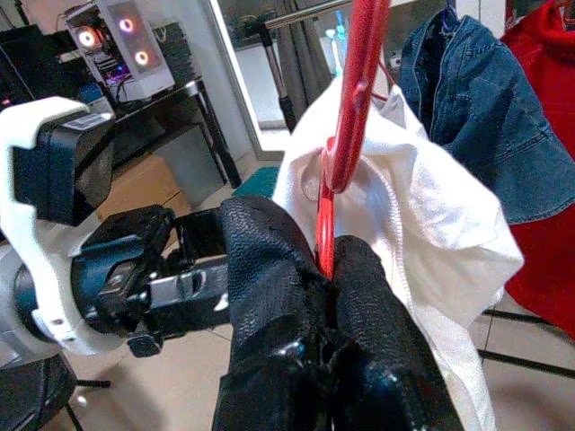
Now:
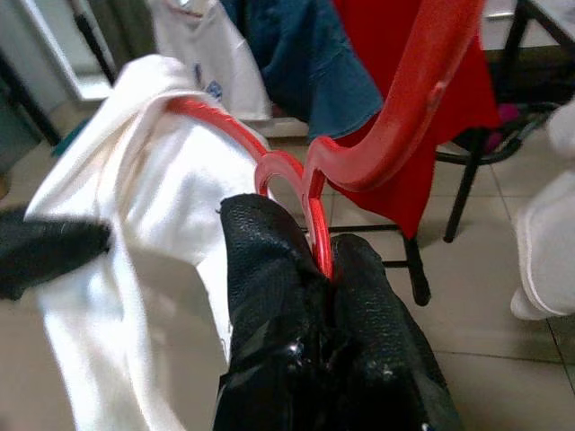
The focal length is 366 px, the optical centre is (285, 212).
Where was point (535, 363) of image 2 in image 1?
out of view
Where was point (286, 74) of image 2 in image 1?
[468, 153]
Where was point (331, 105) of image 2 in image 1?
[519, 188]
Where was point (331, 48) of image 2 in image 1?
[525, 132]
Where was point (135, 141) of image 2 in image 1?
hidden
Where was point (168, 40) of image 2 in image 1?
hidden
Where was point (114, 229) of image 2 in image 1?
hidden
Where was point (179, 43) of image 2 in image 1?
hidden
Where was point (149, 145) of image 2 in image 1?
hidden
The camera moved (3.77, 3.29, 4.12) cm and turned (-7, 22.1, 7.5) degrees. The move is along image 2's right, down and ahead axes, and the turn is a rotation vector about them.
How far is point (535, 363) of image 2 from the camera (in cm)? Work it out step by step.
In image 1: out of view, so can't triangulate
Estimated depth ~ 82.1 cm
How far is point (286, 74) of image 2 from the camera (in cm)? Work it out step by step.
In image 1: (468, 153)
Lens distortion: small
Without the rotation = (468, 153) rotated by (7, -22.1, -7.5) degrees = (305, 101)
Parallax in y = 101 - 74 = 27 px
Pixels from centre = 101 - 212 = -111 px
Depth = (focal length * move down - pixels from centre * move ahead) / parallax = (366 * 3.29 - (-111) * 4.12) / 27 = (1204.14 - (-457.32)) / 27 = 1661.46 / 27 = 61.5 cm
